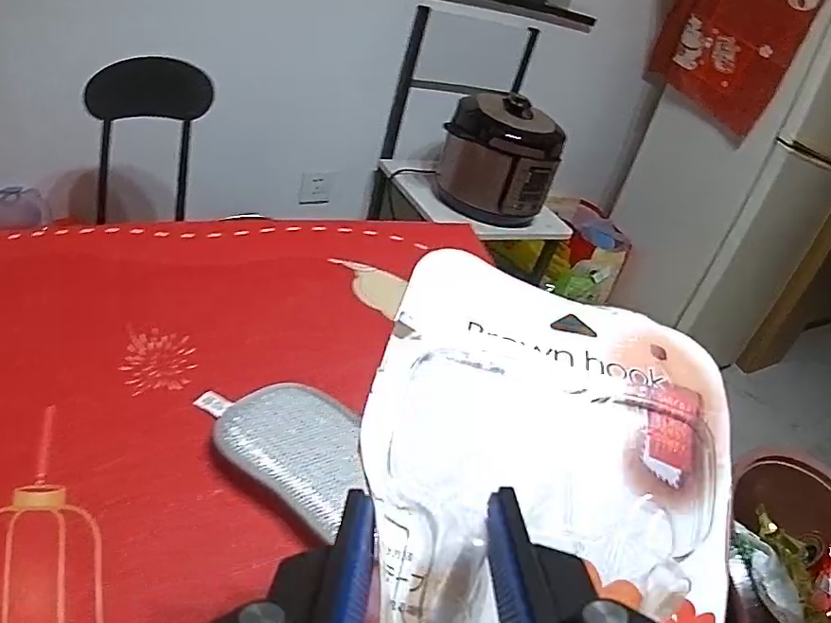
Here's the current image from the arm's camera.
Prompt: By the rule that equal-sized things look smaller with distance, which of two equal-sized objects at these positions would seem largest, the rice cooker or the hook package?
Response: the hook package

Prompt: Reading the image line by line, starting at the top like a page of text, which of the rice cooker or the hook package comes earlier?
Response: the rice cooker

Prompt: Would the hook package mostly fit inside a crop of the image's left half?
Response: no

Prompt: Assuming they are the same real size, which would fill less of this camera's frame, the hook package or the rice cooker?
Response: the rice cooker

